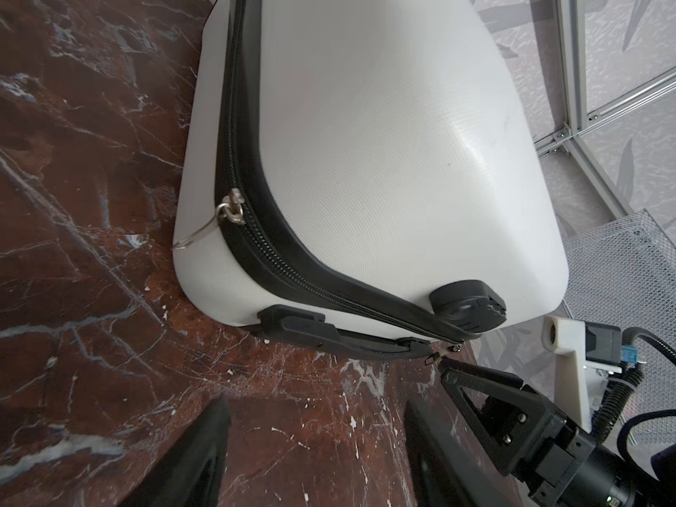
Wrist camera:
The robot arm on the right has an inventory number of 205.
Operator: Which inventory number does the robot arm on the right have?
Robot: The robot arm on the right has inventory number 205.
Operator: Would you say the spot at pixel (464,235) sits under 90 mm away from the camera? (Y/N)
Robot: N
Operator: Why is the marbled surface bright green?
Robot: The marbled surface isn't green; it's reddish-brown with pale veins.
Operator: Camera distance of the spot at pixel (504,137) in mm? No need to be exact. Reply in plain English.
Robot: It's 138 mm away.
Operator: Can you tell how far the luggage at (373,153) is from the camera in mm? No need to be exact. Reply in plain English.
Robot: Somewhere near 115 mm.
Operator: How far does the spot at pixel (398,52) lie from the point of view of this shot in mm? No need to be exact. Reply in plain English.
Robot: Its depth is about 109 mm.
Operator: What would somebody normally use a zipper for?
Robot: Opening and closing a bag
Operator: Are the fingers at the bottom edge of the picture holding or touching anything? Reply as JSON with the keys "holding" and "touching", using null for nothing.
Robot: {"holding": null, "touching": null}
